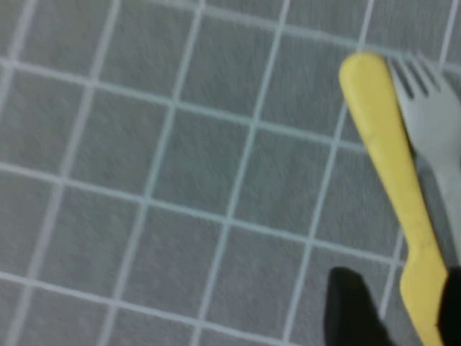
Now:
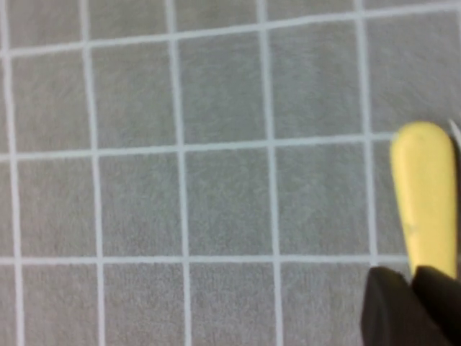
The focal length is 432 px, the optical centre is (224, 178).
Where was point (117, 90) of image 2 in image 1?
out of view
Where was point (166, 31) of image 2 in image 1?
out of view
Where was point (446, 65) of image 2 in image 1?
out of view
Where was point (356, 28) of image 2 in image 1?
out of view
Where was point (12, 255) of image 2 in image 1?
out of view
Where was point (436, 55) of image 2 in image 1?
out of view
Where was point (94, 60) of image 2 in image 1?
out of view
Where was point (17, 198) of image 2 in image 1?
out of view
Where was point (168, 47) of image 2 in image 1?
out of view
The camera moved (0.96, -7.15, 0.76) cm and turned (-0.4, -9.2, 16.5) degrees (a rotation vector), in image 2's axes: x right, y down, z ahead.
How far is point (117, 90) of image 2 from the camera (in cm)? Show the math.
Same point in image 1: out of view, so can't triangulate
Estimated depth: about 19.1 cm
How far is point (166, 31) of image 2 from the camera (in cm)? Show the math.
Same point in image 1: out of view, so can't triangulate
Estimated depth: about 18.7 cm
